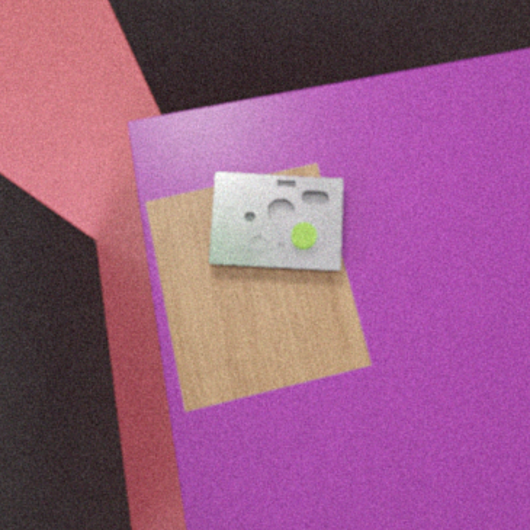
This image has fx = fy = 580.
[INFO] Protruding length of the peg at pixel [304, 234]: 2.0 cm
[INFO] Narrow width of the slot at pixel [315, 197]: 2.4 cm
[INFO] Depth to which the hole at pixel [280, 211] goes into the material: 2.0 cm
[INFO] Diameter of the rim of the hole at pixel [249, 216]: 1.9 cm
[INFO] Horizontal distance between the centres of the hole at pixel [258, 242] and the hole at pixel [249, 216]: 4.6 cm
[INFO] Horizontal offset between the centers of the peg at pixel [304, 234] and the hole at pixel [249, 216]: 9.4 cm
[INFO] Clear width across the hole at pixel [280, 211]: 4.6 cm
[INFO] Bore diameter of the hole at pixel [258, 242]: 2.3 cm
